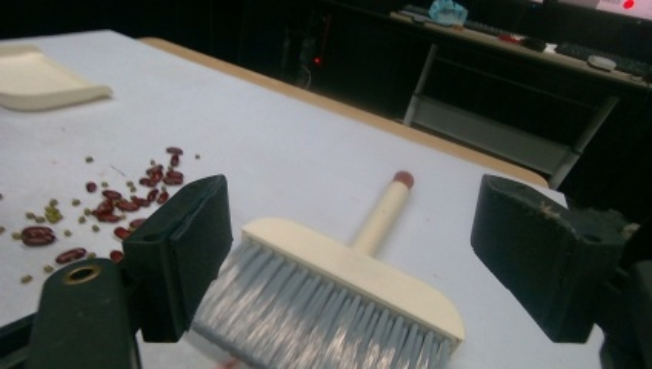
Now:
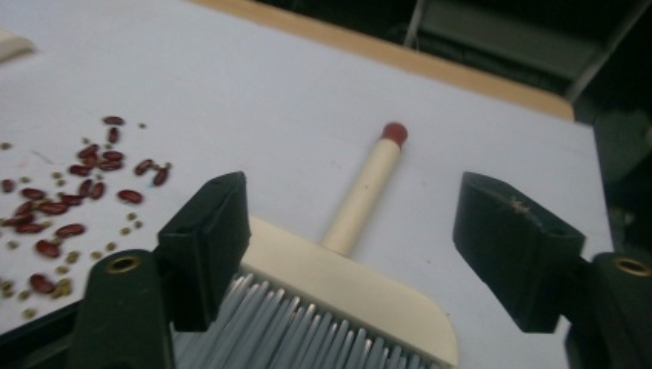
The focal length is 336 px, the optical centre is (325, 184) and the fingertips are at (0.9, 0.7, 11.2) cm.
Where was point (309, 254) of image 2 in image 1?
[341, 251]
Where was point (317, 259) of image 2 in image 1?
[347, 255]
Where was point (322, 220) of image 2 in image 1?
[346, 236]
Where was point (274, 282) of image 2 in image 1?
[313, 269]
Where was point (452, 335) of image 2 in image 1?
[459, 319]
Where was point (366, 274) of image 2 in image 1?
[389, 268]
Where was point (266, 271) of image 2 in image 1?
[307, 259]
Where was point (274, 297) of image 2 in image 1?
[312, 283]
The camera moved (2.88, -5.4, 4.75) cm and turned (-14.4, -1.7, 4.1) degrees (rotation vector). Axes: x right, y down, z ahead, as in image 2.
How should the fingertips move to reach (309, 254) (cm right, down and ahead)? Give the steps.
In image 1: (341, 251)
Lens distortion: small
Corrected for the turn = (341, 251) rotated by (14.4, 1.7, -4.1) degrees = (352, 164)
Disparity in y = 164 - 254 = -90 px
Pixels from centre = 164 - 184 = -20 px
Depth = (focal length * move down - pixels from centre * move ahead) / disparity = (336 * (-5.4) - (-20) * 4.75) / (-90) = (-1814.4 - (-95)) / (-90) = -1719.4 / (-90) = 19.1 cm
Right of the camera = (x - centre x) * depth / focal length = (309 - 325) * 19.1 / 336 = -0.9 cm
Down from the camera = (y - centre y) * depth / focal length = (254 - 184) * 19.1 / 336 = 4.0 cm
Offset = (right, down, depth) - fingertips = (-0.9, 4.0, 19.1) - (0.9, 0.7, 11.2) = (-1.8, 3.3, 7.9) cm
Between the fingers? no
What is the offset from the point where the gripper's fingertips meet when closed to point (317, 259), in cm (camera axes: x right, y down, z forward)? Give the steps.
In image 1: (347, 255)
Lens distortion: small
Corrected for the turn = (347, 255) rotated by (14.4, 1.7, -4.1) degrees = (358, 168)
Disparity in y = 168 - 259 = -91 px
Pixels from centre = 168 - 184 = -16 px
Depth = (focal length * move down - pixels from centre * move ahead) / disparity = (336 * (-5.4) - (-16) * 4.75) / (-91) = (-1814.4 - (-76)) / (-91) = -1738.4 / (-91) = 19.1 cm
Right of the camera = (x - centre x) * depth / focal length = (317 - 325) * 19.1 / 336 = -0.5 cm
Down from the camera = (y - centre y) * depth / focal length = (259 - 184) * 19.1 / 336 = 4.3 cm
Offset = (right, down, depth) - fingertips = (-0.5, 4.3, 19.1) - (0.9, 0.7, 11.2) = (-1.4, 3.6, 7.9) cm
Between the fingers? no
